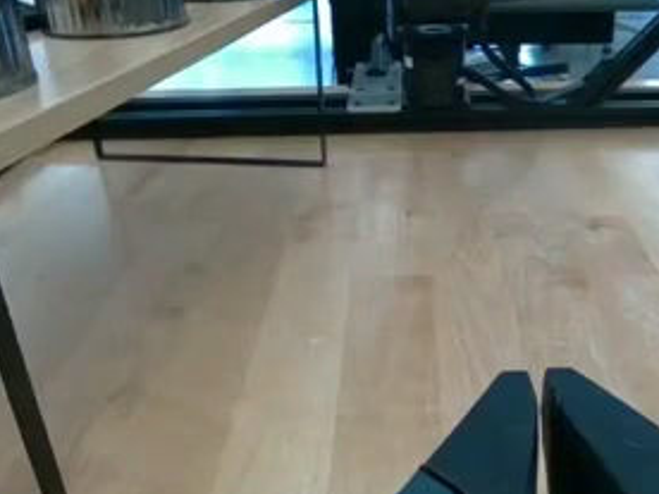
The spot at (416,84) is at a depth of 72.2 cm.
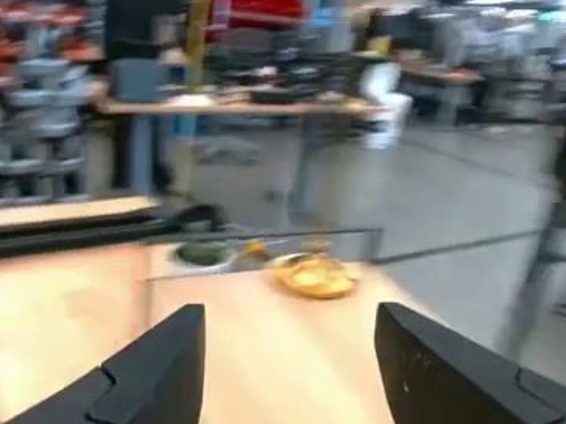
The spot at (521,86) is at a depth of 552.9 cm.
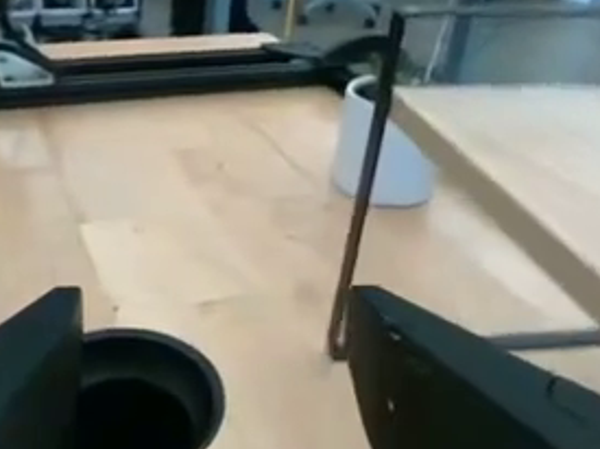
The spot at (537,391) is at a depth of 7.8 cm.
